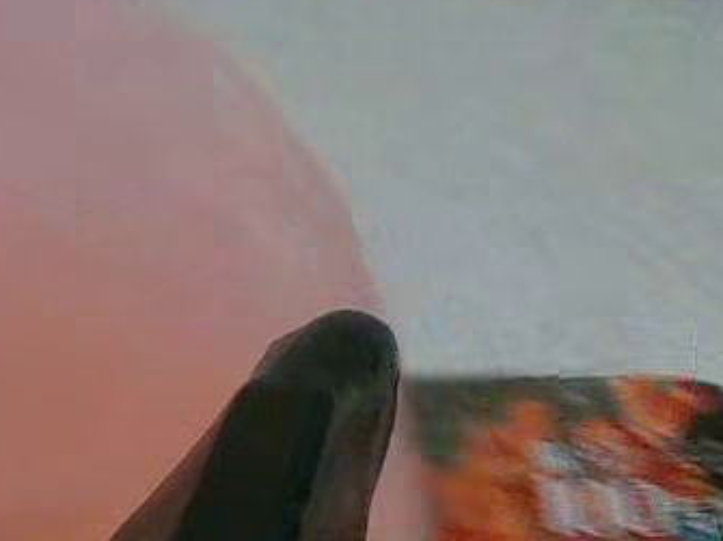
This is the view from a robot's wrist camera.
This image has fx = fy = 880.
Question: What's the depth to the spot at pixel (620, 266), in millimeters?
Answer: 474 mm.

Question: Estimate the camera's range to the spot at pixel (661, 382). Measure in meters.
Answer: 0.355 m.

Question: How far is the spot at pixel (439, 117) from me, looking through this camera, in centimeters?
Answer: 62.2 cm.

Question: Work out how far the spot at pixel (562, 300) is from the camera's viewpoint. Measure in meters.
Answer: 0.439 m.

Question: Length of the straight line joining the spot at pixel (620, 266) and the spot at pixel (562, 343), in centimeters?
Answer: 9.4 cm.

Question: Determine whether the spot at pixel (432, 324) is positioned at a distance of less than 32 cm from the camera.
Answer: No.

